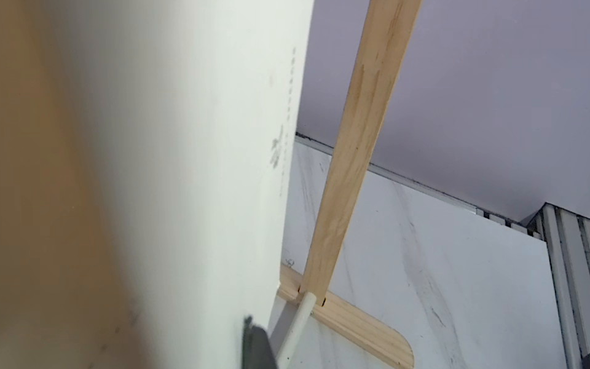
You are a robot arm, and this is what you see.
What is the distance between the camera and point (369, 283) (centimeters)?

Roughly 51.8 cm.

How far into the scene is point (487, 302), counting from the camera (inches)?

Looks like 21.2 in.

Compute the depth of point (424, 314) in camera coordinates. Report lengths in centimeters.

Its depth is about 50.8 cm.

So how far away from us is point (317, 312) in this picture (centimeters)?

It's about 46.9 cm away.

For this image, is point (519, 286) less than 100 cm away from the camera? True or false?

True.

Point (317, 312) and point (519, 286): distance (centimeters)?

approx 26.5 cm

